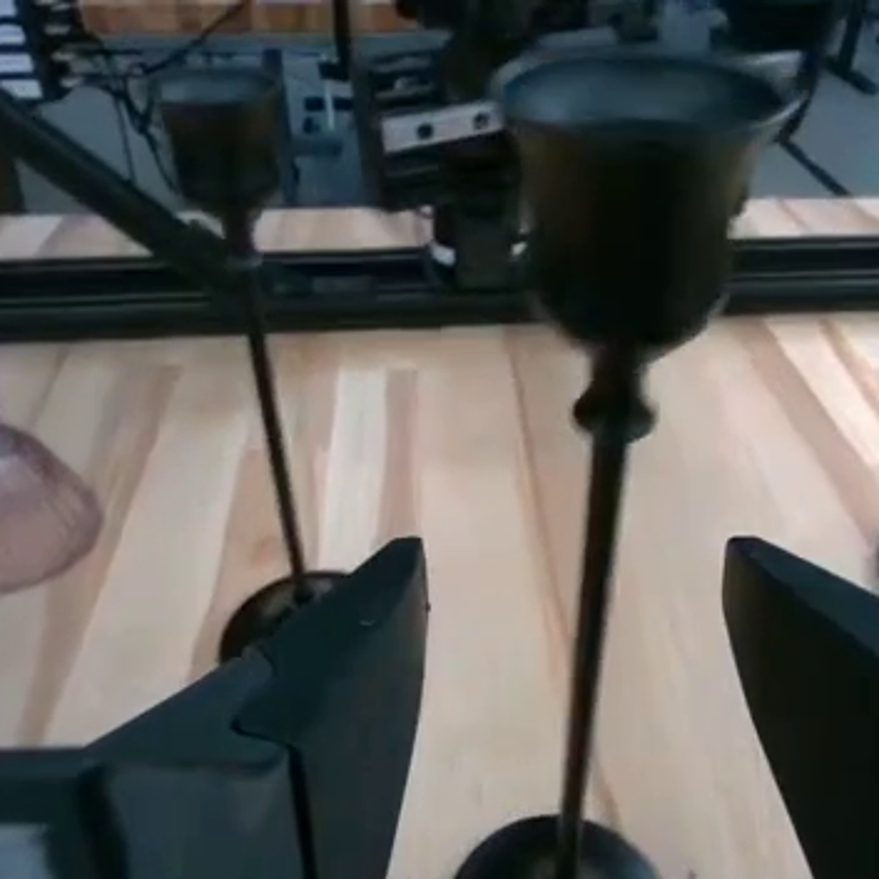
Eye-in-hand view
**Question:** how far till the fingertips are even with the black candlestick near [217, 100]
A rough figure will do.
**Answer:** Estimated 10 cm.

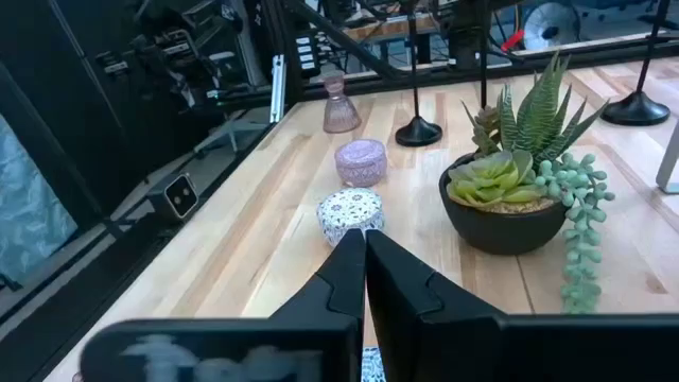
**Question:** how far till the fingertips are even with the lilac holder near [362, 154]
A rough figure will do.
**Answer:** Estimated 30 cm.

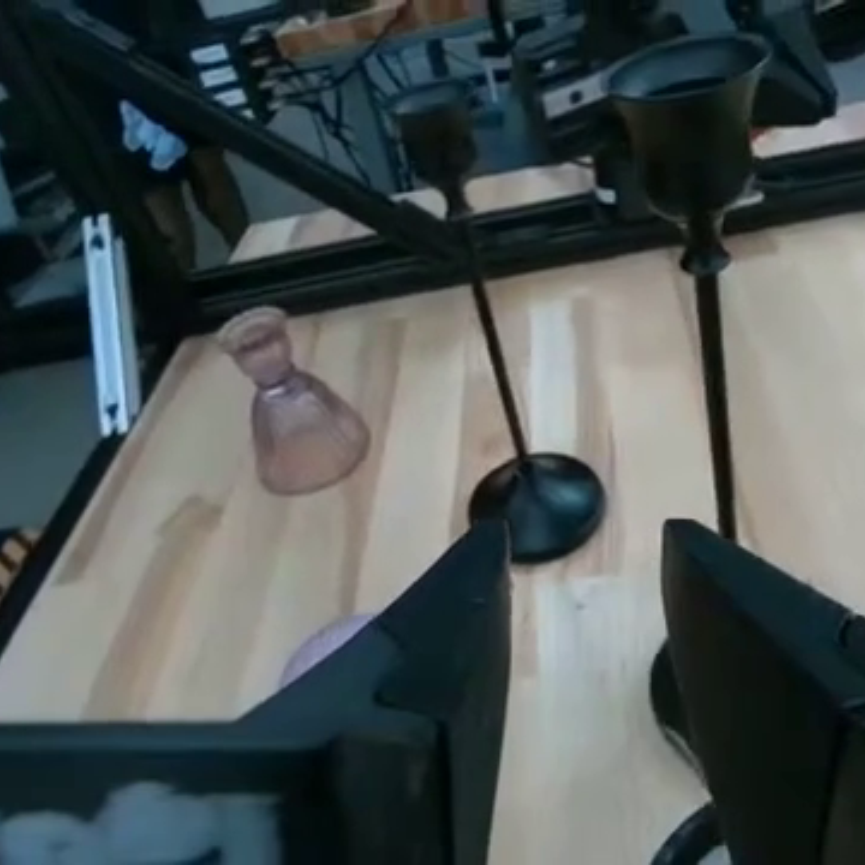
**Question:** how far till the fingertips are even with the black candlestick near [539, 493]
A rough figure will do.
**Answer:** Estimated 24 cm.

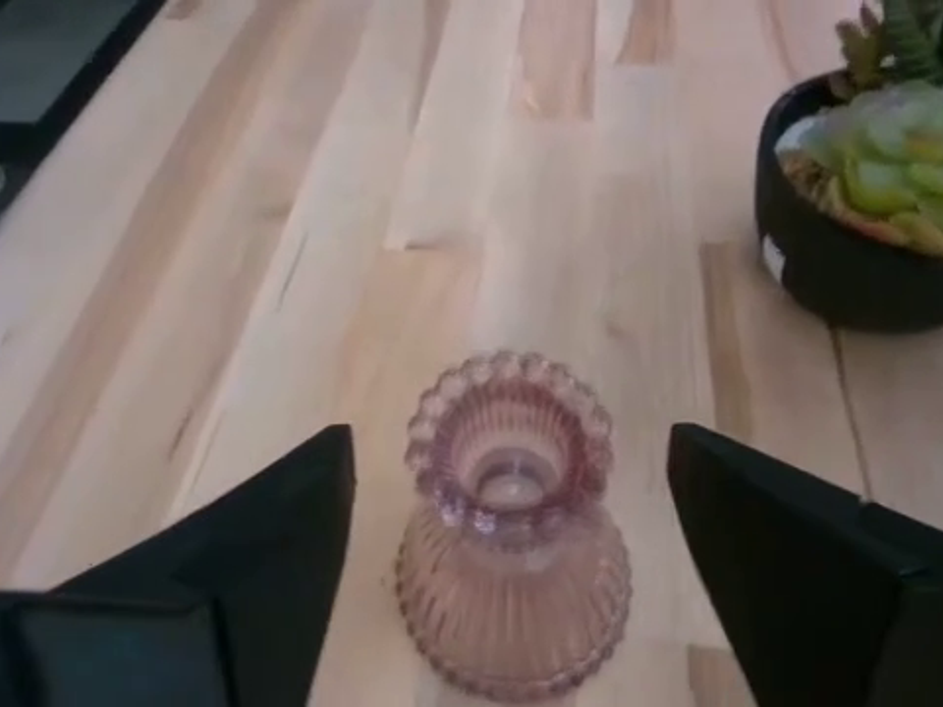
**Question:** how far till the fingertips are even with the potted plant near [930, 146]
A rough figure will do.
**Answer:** Estimated 9 cm.

